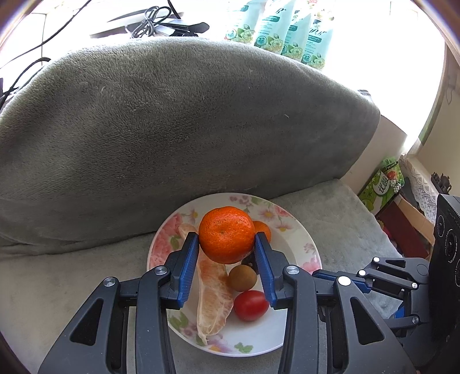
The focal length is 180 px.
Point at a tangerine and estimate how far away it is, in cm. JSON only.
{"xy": [226, 230], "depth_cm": 10.9}
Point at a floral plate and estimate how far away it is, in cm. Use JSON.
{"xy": [238, 339], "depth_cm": 11.1}
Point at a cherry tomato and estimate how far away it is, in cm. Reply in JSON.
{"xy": [251, 305], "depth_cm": 12.9}
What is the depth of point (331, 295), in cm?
6.1
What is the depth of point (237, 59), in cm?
10.1
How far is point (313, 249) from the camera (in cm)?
17.5
